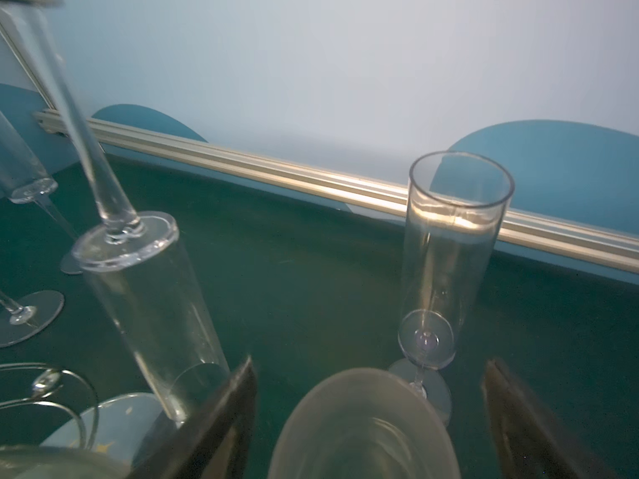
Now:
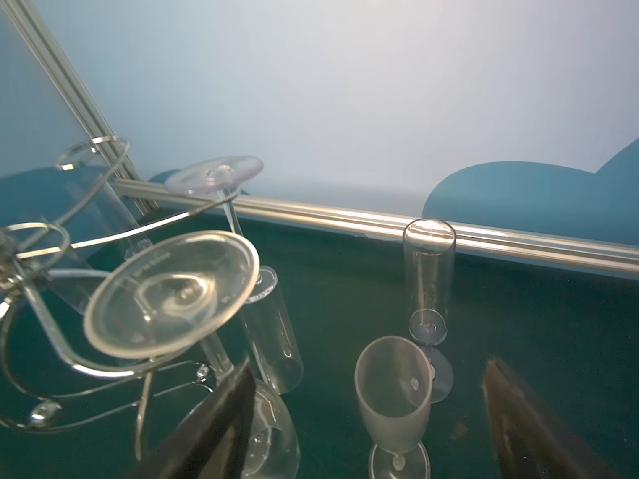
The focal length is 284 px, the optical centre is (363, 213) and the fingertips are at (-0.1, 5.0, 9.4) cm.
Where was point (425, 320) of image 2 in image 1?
[425, 326]
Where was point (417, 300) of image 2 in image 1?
[418, 295]
